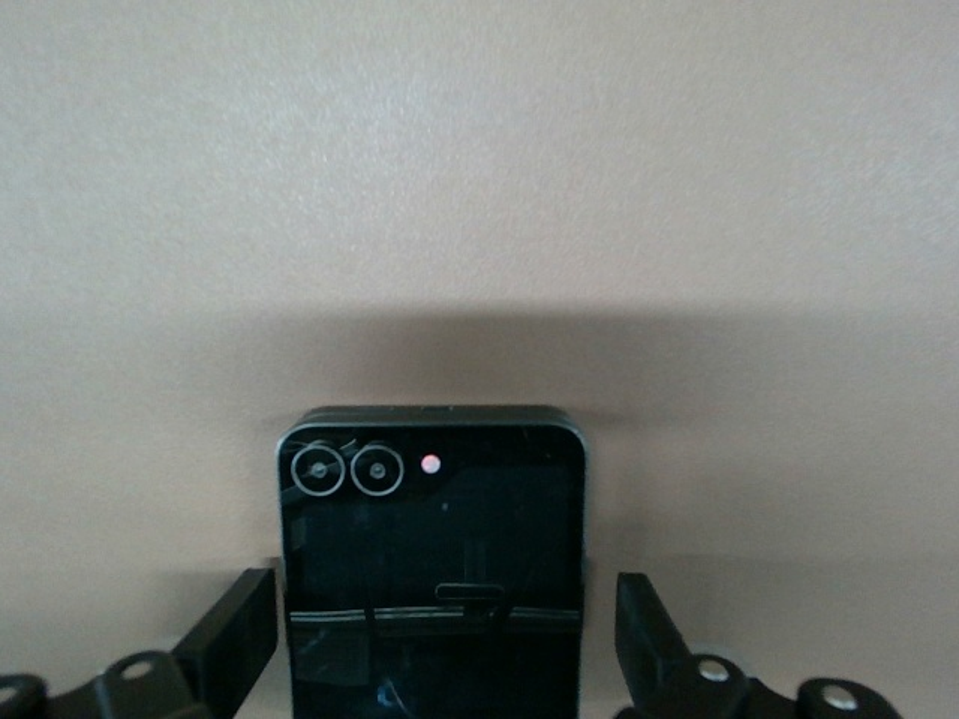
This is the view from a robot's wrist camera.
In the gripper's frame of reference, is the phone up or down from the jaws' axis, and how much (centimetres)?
2.9cm up
